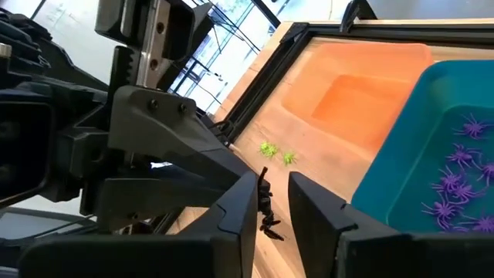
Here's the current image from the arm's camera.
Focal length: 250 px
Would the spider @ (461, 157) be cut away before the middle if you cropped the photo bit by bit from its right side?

yes

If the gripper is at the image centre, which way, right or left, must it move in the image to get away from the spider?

left

